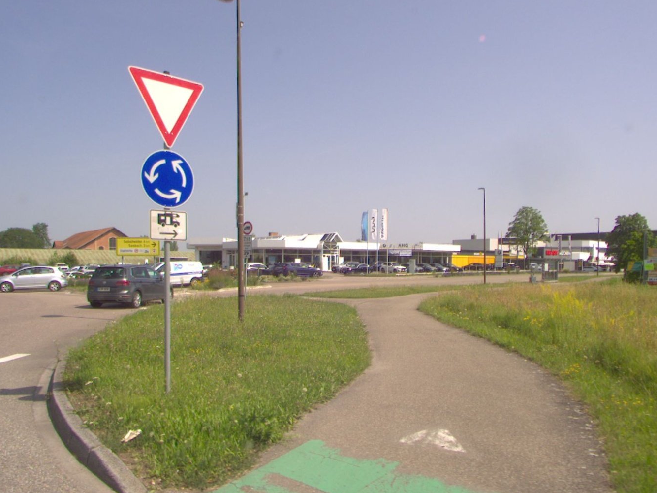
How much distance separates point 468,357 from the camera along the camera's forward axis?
8.36 metres

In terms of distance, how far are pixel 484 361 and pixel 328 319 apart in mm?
5659

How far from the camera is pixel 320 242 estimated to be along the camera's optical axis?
74396 mm

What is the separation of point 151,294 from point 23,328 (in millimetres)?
7753

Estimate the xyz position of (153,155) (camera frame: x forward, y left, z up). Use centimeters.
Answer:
(500, 181, 90)

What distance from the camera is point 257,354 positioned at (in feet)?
25.7

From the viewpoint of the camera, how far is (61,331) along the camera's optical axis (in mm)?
10704

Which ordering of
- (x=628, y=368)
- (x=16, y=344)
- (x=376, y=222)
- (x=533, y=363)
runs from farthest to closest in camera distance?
(x=376, y=222)
(x=16, y=344)
(x=533, y=363)
(x=628, y=368)

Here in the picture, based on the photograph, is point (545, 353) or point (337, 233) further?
point (337, 233)

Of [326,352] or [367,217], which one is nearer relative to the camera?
[326,352]

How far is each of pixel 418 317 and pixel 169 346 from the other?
940 centimetres

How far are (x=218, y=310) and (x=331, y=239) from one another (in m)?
60.0

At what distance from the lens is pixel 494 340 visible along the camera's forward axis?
10.1m

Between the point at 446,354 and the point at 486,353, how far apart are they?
2.46ft

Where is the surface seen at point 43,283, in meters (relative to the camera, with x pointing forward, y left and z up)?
(30.17, 18.01, -2.28)

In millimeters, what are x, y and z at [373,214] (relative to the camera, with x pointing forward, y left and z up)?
(60644, -5576, 3785)

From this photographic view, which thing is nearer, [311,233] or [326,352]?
[326,352]

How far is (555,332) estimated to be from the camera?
9802mm

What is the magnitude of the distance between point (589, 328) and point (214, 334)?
24.1 feet

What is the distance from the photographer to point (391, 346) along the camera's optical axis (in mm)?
9585

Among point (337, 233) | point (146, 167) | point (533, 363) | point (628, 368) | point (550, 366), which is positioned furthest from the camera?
point (337, 233)

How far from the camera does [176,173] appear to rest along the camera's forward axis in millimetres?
5189

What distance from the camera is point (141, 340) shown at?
779cm
